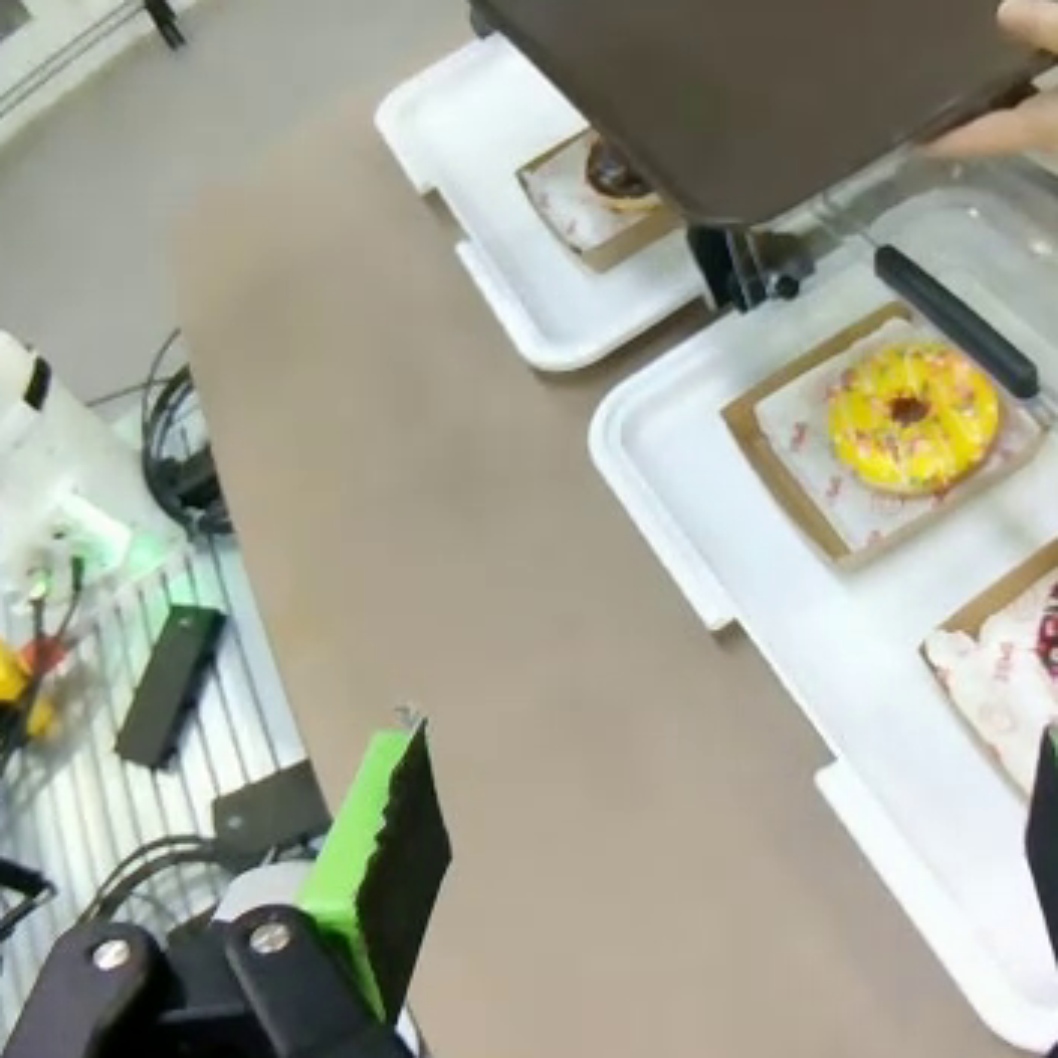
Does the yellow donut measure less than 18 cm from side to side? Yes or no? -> Yes
